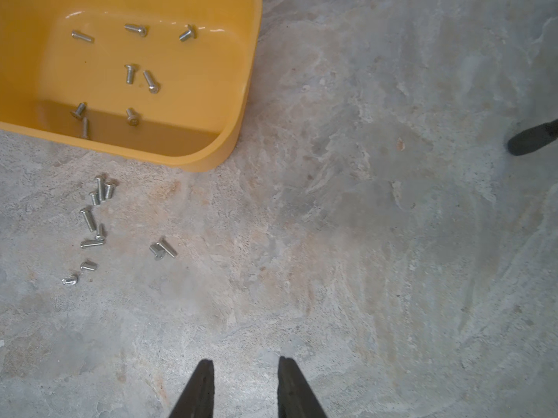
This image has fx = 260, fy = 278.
how should u move the fingers to reach the screw near (154, 86) (side, height, depth)
Reply in plain English.

9.6 centimeters to the left, 8.9 centimeters up and 22.7 centimeters forward in the hand's frame.

How deep is the yellow box near (33, 71) relative to the fingertips, in the gripper's pointing direction? Reply in plain English.

About 24.5 centimeters along the axis.

How far must the end effector travel sideways and vertically to aim directly at the yellow box near (33, 71)? Reply in plain English.

Just 22.7 centimeters to the left and 10.3 centimeters up.

